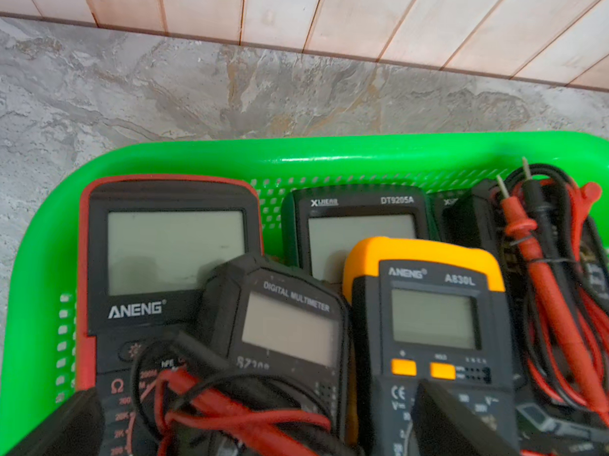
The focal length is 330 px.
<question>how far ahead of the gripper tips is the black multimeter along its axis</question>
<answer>3.7 centimetres</answer>
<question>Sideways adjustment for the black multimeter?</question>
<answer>1.2 centimetres right</answer>
